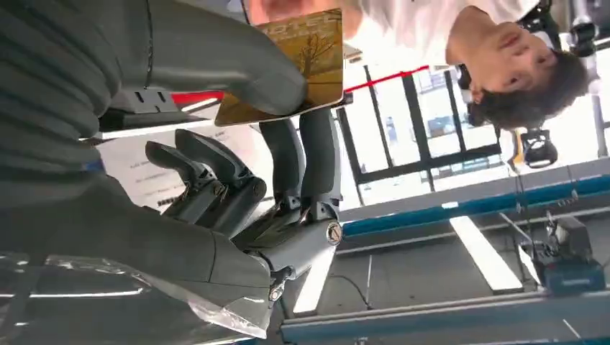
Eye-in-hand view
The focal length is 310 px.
The surface at [360, 116] vs the surface at [581, 313]: is the first one farther from the camera?
a: Yes
b: No

a

The surface at [534, 192] vs the surface at [419, 228]: is the first one farther from the camera?
a: Yes
b: No

b

The surface at [503, 218] vs the surface at [383, 158]: is the first one farther from the camera?
a: Yes
b: No

b

Let me know the depth of the surface at [454, 263].
a: 18.6 ft
b: 6.2 ft
c: 32.1 ft
d: 10.7 ft

d

How far apart are the surface at [534, 192] and the surface at [454, 263] in real space, point to point?
a: 3.6 ft
b: 1.7 ft

a

How far apart, point to point, are the surface at [503, 218] and the surface at [360, 116]?
a: 37.5 ft
b: 3.7 ft
c: 17.4 ft
d: 8.0 ft

d

